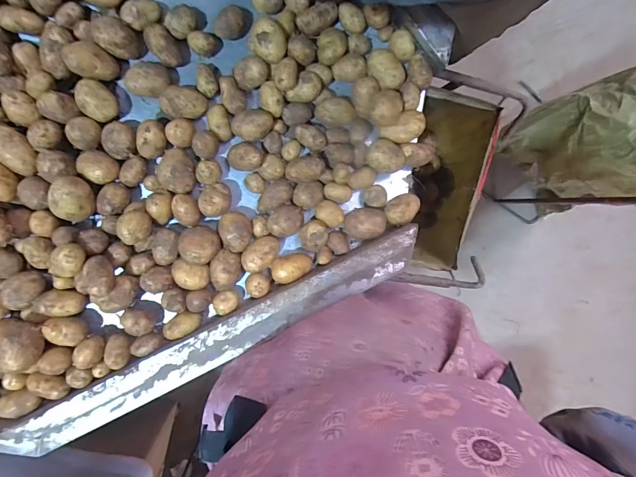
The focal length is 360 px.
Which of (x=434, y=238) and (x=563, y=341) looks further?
(x=563, y=341)

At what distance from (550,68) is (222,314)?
136.0 centimetres

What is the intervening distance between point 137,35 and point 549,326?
4.985ft

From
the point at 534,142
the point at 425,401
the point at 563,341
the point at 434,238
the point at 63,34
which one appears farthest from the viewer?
the point at 563,341

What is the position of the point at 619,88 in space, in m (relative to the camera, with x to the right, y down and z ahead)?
(0.665, -0.331, 0.795)

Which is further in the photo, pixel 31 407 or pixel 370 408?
pixel 31 407

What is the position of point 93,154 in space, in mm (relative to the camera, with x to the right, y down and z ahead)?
(-279, -104, 448)

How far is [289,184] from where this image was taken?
50.6cm

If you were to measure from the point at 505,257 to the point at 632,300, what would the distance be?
0.562m

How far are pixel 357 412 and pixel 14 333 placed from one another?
440 mm

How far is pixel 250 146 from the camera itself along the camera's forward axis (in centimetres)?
47.7

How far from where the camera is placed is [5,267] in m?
0.453

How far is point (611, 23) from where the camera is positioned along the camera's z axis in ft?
3.848

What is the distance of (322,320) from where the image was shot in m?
0.414

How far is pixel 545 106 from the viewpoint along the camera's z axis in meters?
0.981

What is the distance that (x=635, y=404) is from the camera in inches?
55.07

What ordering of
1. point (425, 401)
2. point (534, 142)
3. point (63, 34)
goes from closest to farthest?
1. point (425, 401)
2. point (63, 34)
3. point (534, 142)

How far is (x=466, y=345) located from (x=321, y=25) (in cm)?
44.1

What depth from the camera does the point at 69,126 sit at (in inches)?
17.21

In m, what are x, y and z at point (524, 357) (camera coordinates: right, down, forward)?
(0.763, 0.439, 1.332)

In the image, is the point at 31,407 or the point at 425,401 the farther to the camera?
the point at 31,407

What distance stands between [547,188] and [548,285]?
39.5 centimetres

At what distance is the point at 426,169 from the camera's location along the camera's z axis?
82.1 centimetres
